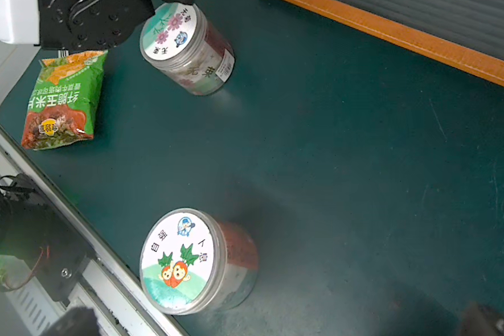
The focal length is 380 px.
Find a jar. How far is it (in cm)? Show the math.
Position in the image: (182, 44)
Edges: (168, 76), (209, 21)
Size in the image = sqrt((209 - 168)**2 + (76 - 21)**2) = 69 px
Real size ~ 7.7 cm
Distance = focal length * real size / size in the image = 380 * 7.7 / 69 = 42.4 cm
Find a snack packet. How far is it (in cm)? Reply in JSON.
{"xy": [64, 99], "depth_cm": 54.8}
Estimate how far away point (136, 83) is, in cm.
56.6
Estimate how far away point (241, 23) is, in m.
0.536
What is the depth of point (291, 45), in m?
0.493
